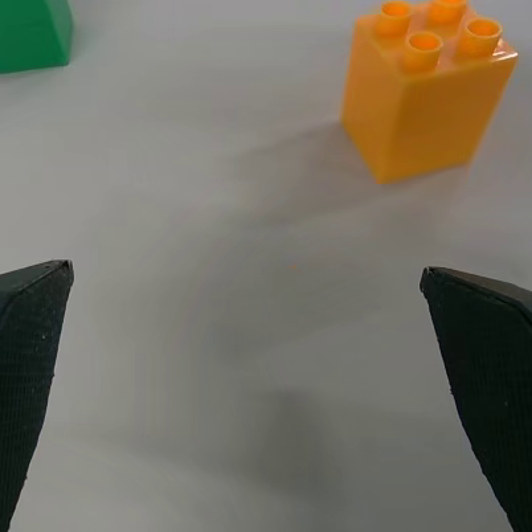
- open gripper how much for the orange-yellow cube near (x=428, y=82)? Tell me briefly.
- Looks like 5.3 centimetres.
